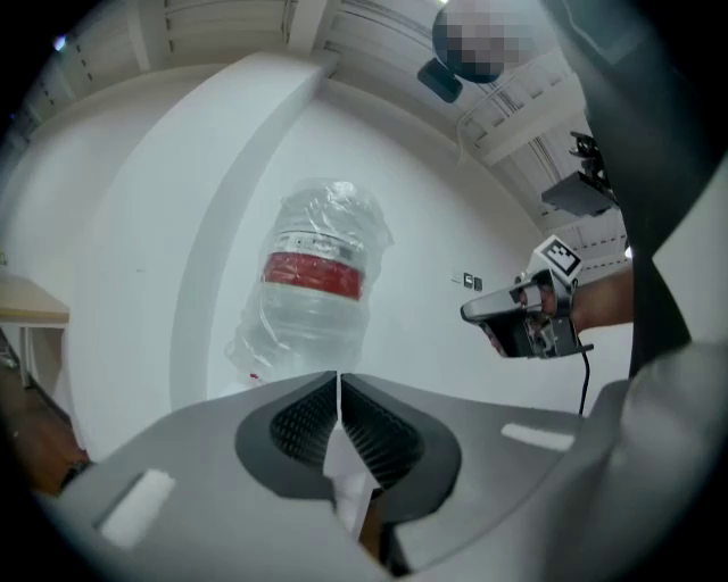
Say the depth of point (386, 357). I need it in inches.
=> 28.9 inches
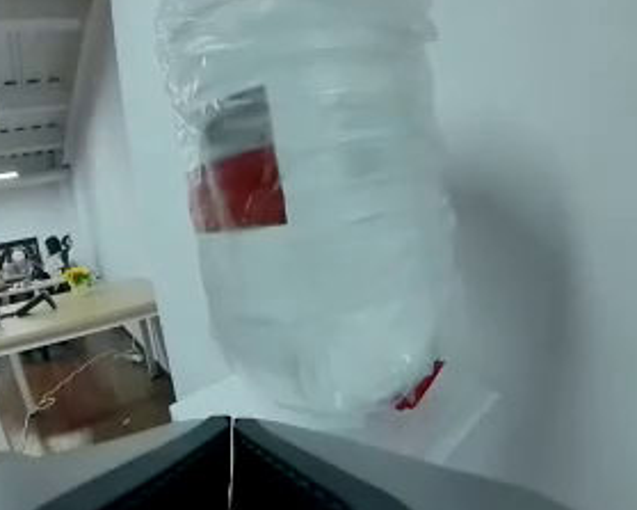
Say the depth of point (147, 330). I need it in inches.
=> 79.0 inches
